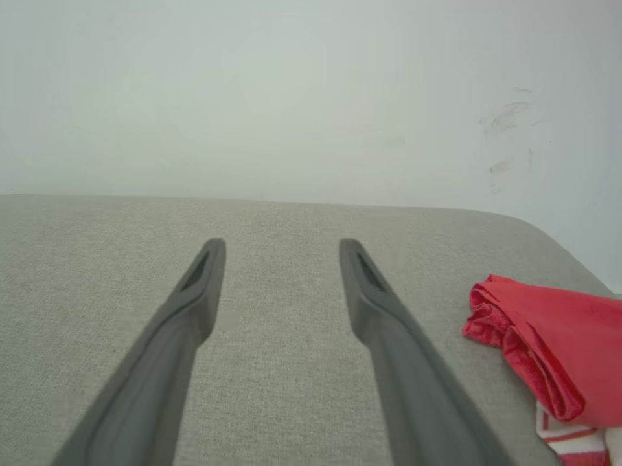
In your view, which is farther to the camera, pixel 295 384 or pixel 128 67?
pixel 128 67

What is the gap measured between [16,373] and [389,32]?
663 millimetres

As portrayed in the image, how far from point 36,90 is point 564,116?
1.030m

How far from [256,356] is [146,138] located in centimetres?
56.7

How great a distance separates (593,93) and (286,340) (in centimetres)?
68.6

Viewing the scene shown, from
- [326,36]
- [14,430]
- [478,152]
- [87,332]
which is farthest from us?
[478,152]

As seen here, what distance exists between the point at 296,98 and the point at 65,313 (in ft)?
1.650

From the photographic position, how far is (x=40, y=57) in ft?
1.826

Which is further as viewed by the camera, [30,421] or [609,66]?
[609,66]

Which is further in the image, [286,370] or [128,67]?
[128,67]

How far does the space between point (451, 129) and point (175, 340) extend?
66.0 centimetres

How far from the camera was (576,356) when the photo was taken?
230 millimetres

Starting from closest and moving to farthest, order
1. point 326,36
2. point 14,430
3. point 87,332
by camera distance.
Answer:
point 14,430
point 87,332
point 326,36

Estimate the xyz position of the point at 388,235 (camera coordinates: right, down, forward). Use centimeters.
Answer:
(10.1, 0.3, 42.9)

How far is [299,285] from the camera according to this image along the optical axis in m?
0.328

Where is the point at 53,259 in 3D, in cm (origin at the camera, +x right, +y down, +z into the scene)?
(-30.5, 3.2, 34.3)

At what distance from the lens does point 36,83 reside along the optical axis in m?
0.582

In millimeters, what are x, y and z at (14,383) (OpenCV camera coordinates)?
(-231, 119, 219)

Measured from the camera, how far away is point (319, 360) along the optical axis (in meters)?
0.257

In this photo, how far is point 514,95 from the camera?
0.584 meters

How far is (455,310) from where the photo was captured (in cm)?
31.7

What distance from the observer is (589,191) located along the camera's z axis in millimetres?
664

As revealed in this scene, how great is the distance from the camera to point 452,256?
0.395m
